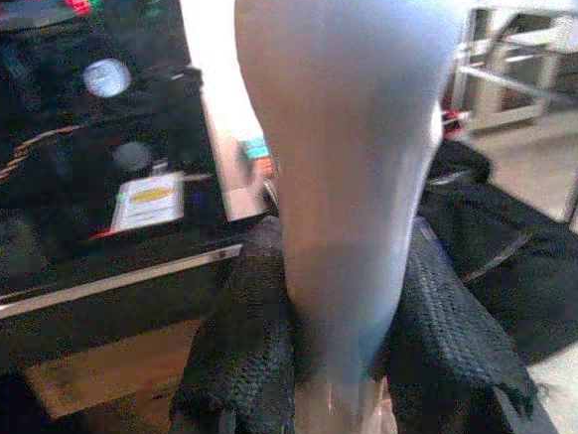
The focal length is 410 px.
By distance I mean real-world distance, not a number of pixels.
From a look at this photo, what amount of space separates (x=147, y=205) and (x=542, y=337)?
0.813 meters

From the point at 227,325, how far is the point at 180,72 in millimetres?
749

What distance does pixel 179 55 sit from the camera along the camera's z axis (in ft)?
2.453

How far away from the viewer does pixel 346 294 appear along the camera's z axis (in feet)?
0.202

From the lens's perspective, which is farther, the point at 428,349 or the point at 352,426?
the point at 352,426

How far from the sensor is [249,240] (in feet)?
0.256

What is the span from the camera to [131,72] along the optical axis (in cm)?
61.0

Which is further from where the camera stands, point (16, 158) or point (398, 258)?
point (16, 158)

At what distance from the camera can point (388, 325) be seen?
67mm

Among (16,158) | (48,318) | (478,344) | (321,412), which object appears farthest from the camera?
(16,158)

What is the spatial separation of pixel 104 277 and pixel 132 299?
0.026 meters

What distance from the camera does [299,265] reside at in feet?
0.205

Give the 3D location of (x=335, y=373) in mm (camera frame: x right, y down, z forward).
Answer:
(8, 28, 71)

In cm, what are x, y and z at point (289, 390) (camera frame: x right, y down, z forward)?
(0.0, 2.6, 6.1)

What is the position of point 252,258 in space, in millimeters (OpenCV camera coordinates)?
(-6, 7, 72)

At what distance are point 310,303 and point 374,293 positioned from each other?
0.011 meters

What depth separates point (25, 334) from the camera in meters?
0.269

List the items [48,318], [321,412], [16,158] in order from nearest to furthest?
[321,412]
[48,318]
[16,158]

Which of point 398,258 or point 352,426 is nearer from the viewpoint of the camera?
point 398,258

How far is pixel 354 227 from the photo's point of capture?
5.6 cm

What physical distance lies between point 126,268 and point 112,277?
0.037ft

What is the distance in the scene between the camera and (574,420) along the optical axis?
30.64 inches

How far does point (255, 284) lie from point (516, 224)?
942mm
